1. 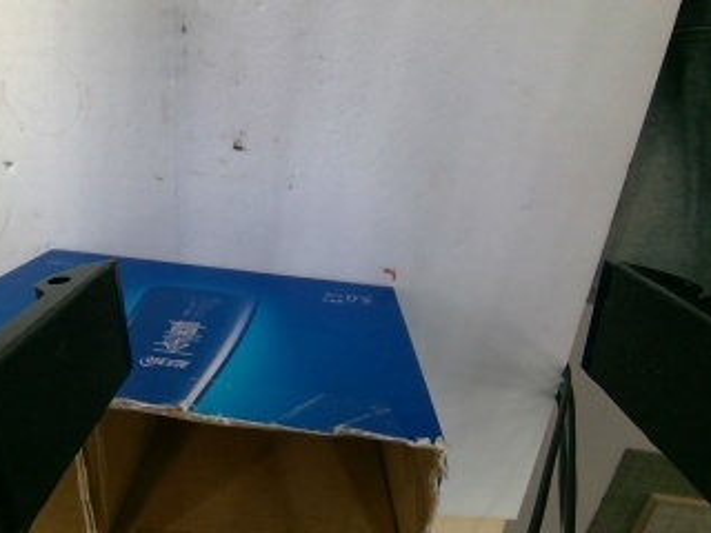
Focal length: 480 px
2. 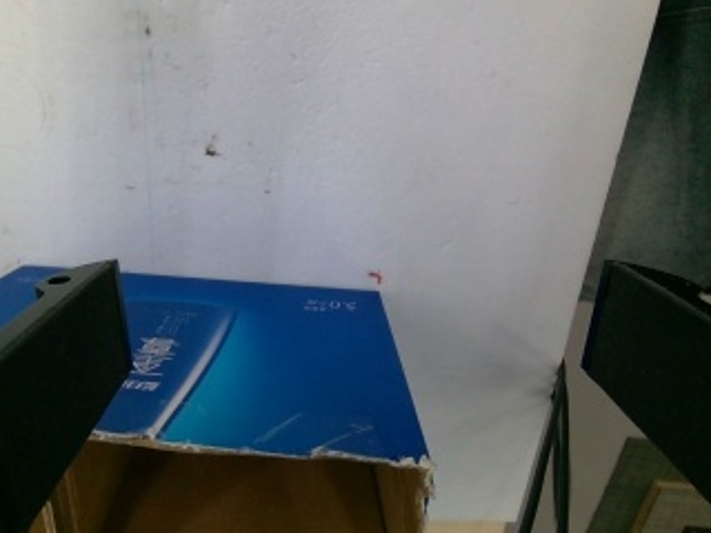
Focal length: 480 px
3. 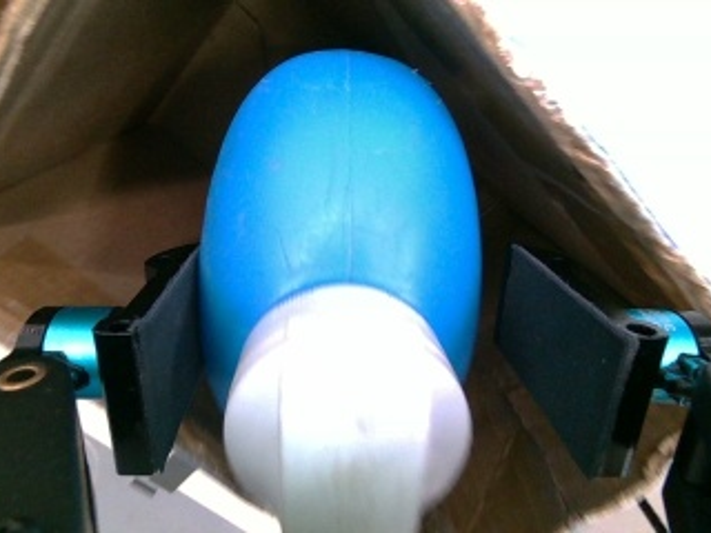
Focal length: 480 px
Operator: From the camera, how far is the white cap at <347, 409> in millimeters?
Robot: 62 mm
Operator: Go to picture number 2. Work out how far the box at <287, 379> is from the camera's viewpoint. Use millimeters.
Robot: 223 mm
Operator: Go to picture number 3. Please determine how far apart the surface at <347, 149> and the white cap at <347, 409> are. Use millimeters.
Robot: 47 mm
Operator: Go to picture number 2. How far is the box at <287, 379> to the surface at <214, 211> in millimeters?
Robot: 136 mm
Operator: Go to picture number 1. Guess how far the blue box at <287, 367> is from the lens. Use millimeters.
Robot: 229 mm
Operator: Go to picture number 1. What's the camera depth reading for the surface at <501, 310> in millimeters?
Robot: 364 mm
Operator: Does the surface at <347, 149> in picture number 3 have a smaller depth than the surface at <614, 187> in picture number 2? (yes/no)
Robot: yes
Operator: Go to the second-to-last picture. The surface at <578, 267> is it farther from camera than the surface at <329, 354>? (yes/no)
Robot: yes
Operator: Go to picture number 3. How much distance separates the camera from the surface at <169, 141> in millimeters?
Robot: 216 mm
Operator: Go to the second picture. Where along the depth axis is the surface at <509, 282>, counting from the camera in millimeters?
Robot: 345 mm
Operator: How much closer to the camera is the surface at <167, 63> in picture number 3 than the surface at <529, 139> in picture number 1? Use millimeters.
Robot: 149 mm
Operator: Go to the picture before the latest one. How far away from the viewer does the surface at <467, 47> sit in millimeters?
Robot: 290 mm
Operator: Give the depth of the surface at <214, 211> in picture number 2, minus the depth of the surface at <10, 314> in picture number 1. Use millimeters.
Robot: 76 mm
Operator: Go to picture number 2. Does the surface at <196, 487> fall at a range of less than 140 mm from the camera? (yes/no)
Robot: no
